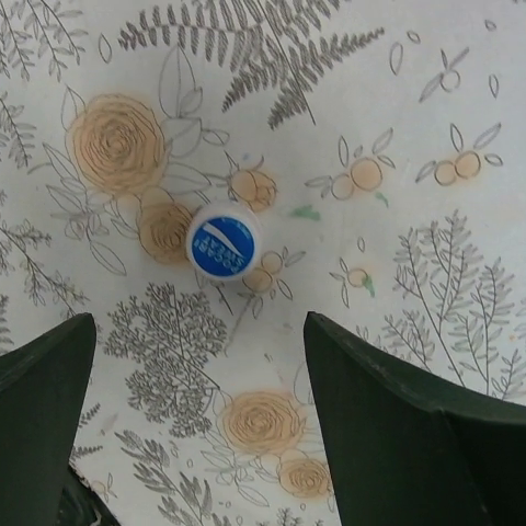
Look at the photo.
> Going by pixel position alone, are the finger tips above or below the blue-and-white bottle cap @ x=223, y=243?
Below.
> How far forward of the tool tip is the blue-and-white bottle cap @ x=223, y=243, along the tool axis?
About 3.2 centimetres.
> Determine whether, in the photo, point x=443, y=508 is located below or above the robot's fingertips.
Below.
